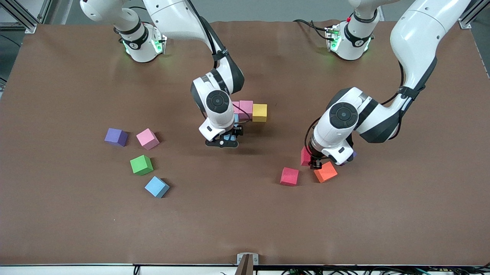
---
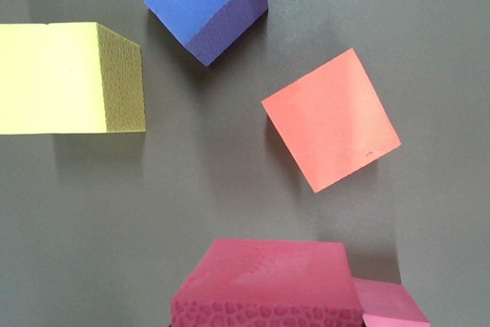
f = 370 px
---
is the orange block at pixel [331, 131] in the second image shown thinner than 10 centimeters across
yes

